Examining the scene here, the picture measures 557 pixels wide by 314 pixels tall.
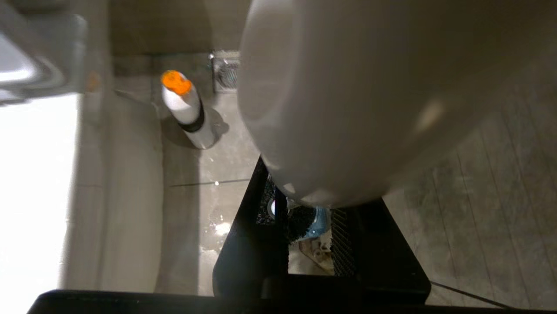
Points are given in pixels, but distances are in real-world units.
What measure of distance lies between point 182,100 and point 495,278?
0.797 meters

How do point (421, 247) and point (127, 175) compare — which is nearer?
point (127, 175)

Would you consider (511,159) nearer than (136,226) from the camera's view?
No

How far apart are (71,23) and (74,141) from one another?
114mm

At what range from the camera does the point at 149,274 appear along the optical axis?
594mm

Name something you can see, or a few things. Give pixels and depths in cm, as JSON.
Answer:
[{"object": "orange cap", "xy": [177, 83], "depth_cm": 47.1}]

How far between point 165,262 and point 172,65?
1.692 feet

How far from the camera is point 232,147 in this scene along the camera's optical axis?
720mm

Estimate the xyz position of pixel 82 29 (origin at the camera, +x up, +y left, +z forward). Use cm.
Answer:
(12.5, 19.5, 27.7)

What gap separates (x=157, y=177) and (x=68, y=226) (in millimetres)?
408

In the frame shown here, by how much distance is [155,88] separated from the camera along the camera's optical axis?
0.751m

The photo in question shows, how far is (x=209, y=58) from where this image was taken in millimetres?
799

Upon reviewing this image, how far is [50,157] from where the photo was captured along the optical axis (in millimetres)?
280

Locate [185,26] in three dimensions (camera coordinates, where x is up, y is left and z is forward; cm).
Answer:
(30.9, 22.5, 67.2)

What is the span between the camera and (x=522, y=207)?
0.703 metres

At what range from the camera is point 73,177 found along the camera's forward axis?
278 mm

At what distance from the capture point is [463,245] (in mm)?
671

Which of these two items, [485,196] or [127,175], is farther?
[485,196]
